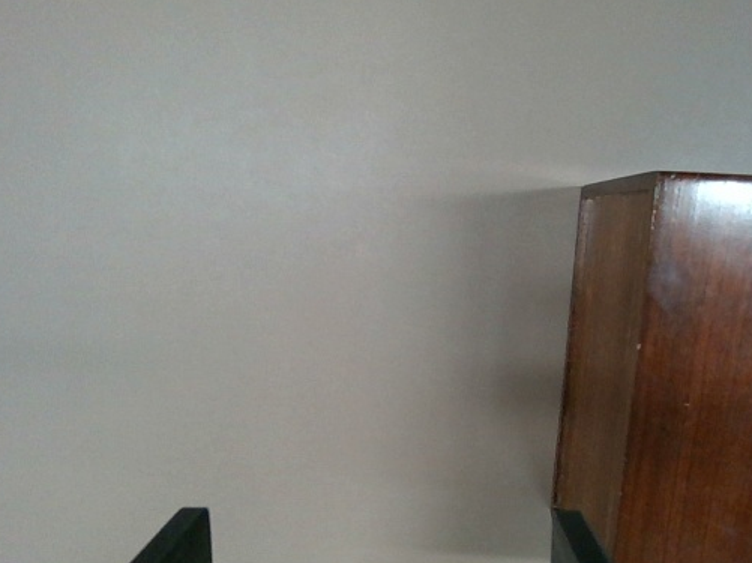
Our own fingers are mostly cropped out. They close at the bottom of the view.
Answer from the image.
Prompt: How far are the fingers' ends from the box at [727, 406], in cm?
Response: The box at [727, 406] is 31.4cm away.

